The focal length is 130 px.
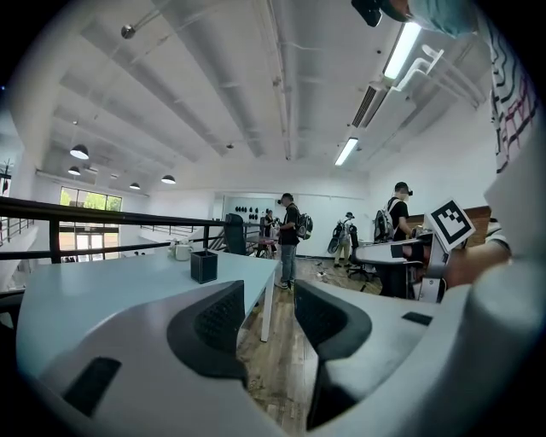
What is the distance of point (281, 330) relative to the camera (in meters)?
1.09

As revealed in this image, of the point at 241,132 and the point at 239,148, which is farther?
the point at 239,148

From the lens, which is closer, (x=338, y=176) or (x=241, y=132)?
(x=241, y=132)

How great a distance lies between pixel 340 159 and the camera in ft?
10.68

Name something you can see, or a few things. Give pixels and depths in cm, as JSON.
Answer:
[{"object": "pen holder", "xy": [202, 266], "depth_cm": 49.7}]

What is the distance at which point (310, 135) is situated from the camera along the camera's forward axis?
10.900ft

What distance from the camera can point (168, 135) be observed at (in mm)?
3371

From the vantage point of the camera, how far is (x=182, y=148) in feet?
13.96

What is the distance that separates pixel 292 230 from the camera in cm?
210.3

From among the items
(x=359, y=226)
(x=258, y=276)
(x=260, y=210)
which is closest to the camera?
(x=258, y=276)

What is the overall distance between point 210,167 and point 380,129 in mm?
6320

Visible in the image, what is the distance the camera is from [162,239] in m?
5.31

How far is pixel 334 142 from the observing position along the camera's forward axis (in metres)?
3.23

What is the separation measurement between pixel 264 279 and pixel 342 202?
461.8 centimetres

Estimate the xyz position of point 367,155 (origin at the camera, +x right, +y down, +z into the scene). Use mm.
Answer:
(3100, -2080, 3454)

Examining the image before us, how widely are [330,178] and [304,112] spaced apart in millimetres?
2661

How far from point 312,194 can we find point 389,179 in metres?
2.61

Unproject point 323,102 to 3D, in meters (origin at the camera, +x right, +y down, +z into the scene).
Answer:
(1.090, -2.497, 2.116)
